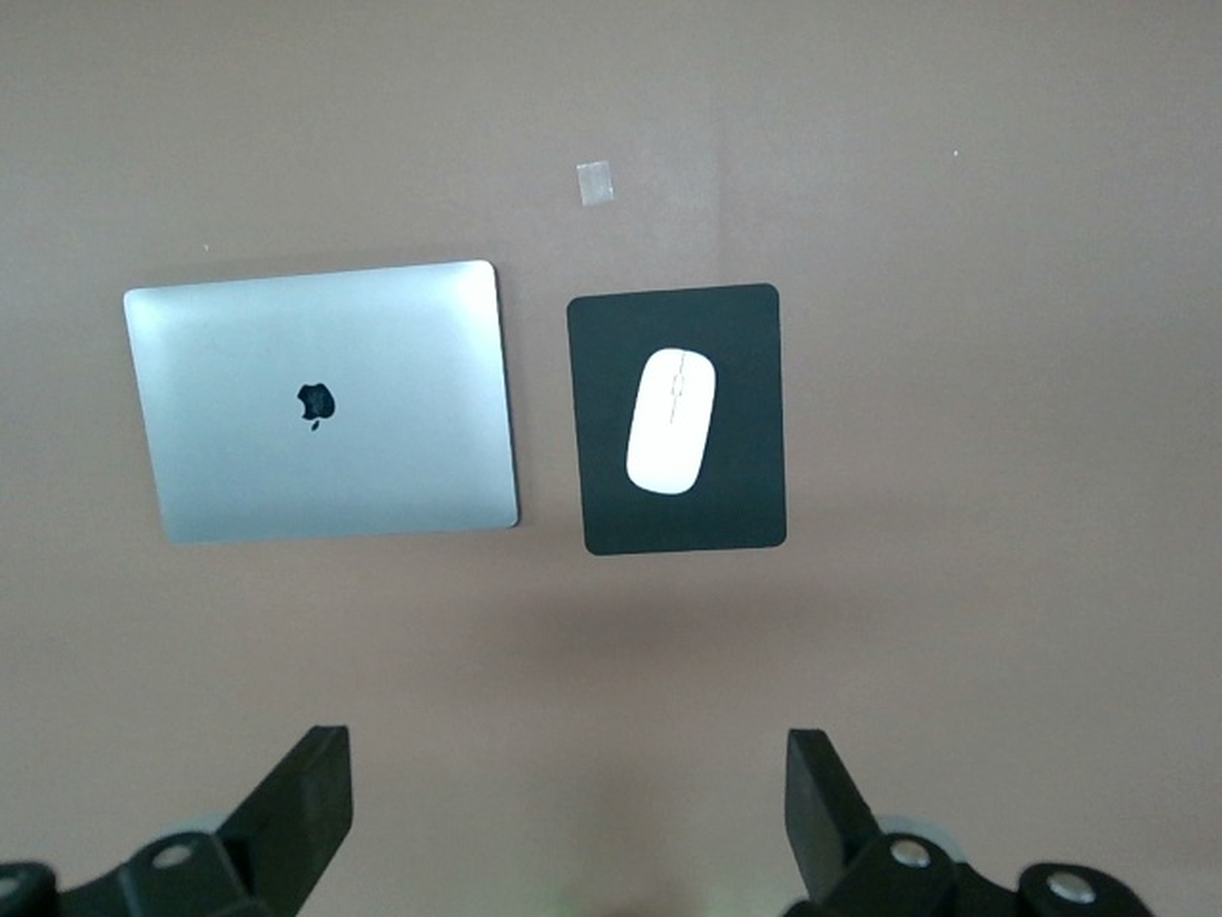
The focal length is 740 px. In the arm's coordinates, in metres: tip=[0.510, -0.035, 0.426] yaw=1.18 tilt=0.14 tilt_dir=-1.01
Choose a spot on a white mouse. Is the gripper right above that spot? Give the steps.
White mouse: pixel (673, 411)
Where the gripper would land: (649, 434)
Offset right in the image ≈ 0.019 m
Offset up in the image ≈ 0.017 m
Image right, in the arm's axes = (cos(yaw), sin(yaw)) = (cos(1.18), sin(1.18)) = (0.381, 0.925)
Image up, in the arm's axes = (-sin(yaw), cos(yaw)) = (-0.925, 0.381)
Move = offset right * image right + offset up * image up = 0.019 * (0.381, 0.925) + 0.017 * (-0.925, 0.381) = (-0.008, 0.024) m
Target = tip + move = (0.510, -0.035) + (-0.008, 0.024) = (0.502, -0.011) m
Length of the move = sqrt((-0.008)^2 + 0.024^2) = 0.025 m
Lined up (within 0.02 m)? 0.025 >= 0.02, so no
